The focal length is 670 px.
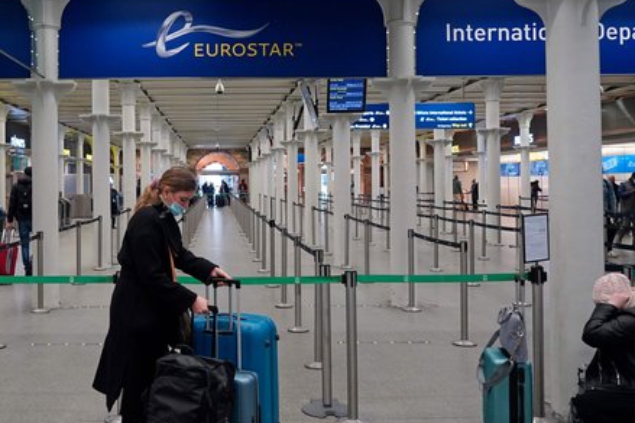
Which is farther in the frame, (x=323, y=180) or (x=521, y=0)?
(x=323, y=180)

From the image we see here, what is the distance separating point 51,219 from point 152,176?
1638 cm

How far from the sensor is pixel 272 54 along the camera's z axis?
8.73m

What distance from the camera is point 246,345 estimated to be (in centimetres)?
393

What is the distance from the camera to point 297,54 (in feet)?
28.9

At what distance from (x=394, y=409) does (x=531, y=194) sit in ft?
63.1

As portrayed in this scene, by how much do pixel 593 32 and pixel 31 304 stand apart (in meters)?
7.78

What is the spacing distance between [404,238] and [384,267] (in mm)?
4099

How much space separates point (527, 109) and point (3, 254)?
20.3m

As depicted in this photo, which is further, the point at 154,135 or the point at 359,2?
the point at 154,135

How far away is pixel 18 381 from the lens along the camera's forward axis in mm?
5519

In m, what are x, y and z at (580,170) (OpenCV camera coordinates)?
(1.82, -0.29, 4.77)

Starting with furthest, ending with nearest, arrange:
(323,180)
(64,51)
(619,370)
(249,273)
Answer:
1. (323,180)
2. (249,273)
3. (64,51)
4. (619,370)

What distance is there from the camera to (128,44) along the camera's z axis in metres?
8.64

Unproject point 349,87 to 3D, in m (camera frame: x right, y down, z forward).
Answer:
(0.59, -2.31, 12.57)

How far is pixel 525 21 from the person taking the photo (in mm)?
8986

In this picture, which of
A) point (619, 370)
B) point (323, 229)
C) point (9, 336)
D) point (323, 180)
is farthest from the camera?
point (323, 180)

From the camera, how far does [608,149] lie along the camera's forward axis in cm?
2629

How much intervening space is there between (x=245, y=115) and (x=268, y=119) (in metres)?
2.26

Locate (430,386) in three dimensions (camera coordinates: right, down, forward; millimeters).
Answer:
(921, 1430, 5573)

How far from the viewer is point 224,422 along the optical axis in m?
3.48

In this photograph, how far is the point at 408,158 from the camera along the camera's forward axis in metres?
9.46
